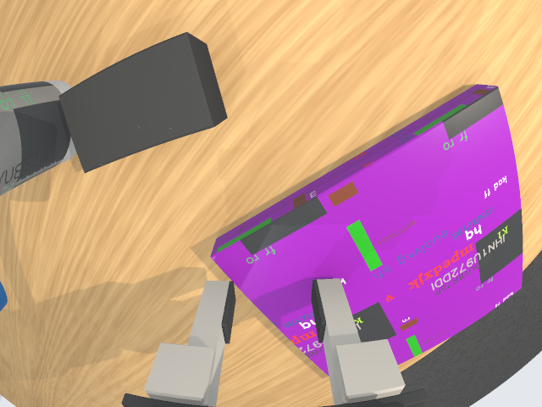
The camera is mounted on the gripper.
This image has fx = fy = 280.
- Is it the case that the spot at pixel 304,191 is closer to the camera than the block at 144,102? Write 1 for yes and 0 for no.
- 0
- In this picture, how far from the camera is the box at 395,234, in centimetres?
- 14.7 centimetres
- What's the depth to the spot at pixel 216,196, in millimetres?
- 162 millimetres
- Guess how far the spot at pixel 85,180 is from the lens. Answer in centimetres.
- 15.8 centimetres
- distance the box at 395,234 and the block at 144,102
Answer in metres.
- 0.145 metres
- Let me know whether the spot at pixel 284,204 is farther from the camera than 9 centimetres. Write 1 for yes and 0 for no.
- 1
